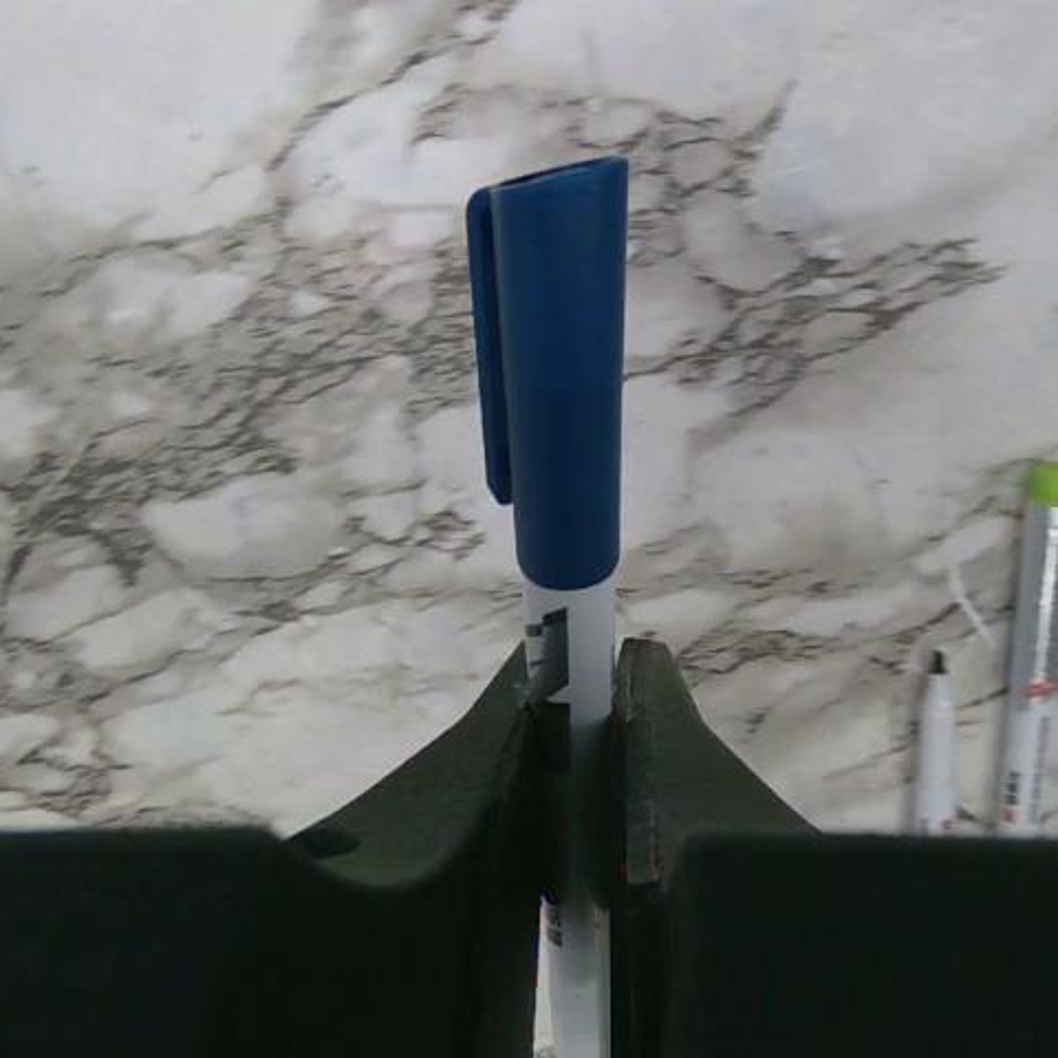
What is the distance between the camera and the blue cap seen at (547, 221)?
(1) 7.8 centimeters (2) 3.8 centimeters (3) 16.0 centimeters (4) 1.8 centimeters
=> (1)
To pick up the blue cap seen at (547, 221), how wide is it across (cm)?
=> 1.4 centimeters
